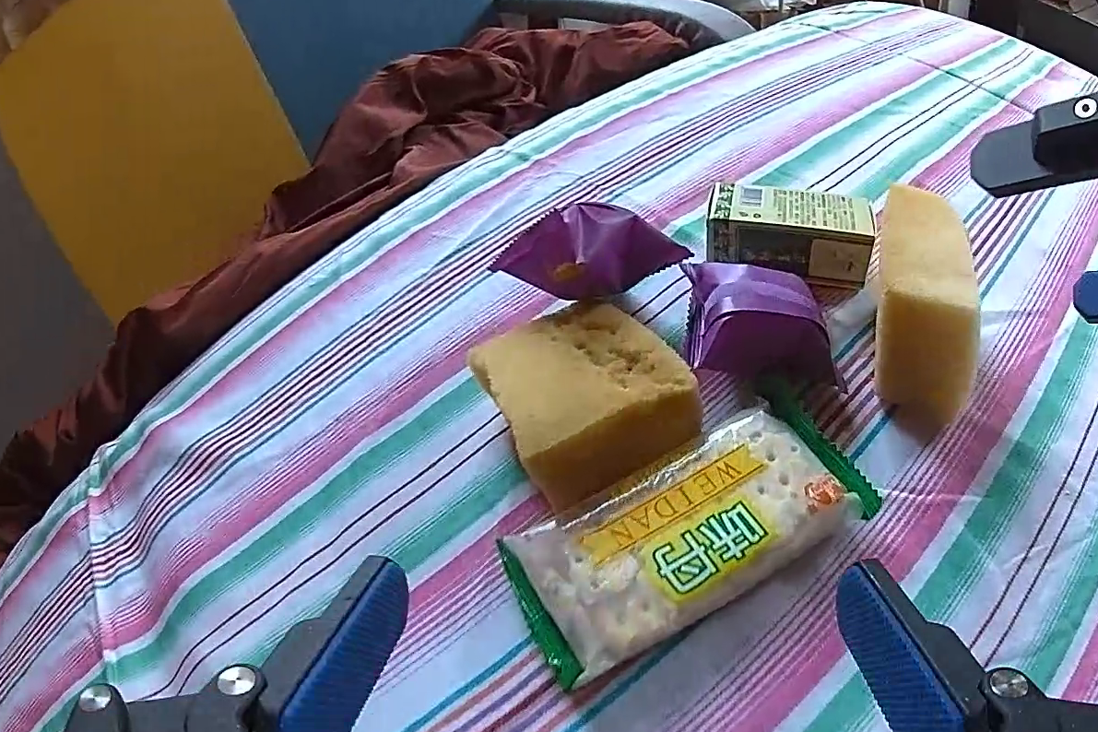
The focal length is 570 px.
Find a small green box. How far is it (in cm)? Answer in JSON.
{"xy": [816, 236], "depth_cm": 21.4}
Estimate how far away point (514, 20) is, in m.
0.72
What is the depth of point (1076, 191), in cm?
25.6
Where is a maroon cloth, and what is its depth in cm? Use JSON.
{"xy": [431, 111], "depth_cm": 45.5}
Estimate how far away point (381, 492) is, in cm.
20.1
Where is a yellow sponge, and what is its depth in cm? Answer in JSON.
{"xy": [590, 390], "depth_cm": 17.5}
